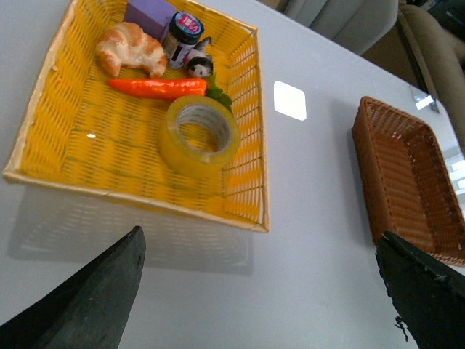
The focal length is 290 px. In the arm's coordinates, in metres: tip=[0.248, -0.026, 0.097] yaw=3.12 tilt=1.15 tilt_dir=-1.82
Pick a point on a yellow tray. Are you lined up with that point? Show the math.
Yellow tray: at (117, 165)
Going straight down, the gripper lands at: (119, 320)
Error right in the picture ≈ -0.044 m
Error up in the picture ≈ 0.172 m
Picture right, in the arm's axes = (cos(yaw), sin(yaw)) = (cos(3.12), sin(3.12)) = (-1.000, 0.022)
Picture up, in the arm's axes = (-sin(yaw), cos(yaw)) = (-0.022, -1.000)
Move = error right × picture right + error up × picture up = -0.044 × (-1.000, 0.022) + 0.172 × (-0.022, -1.000) = (0.040, -0.173) m
Goal = tip + move = (0.248, -0.026) + (0.040, -0.173) = (0.288, -0.199) m
Length of the move = √(0.040² + (-0.173)²) = 0.178 m
Lined up (within 0.02 m)? 0.178 ≥ 0.02, so no
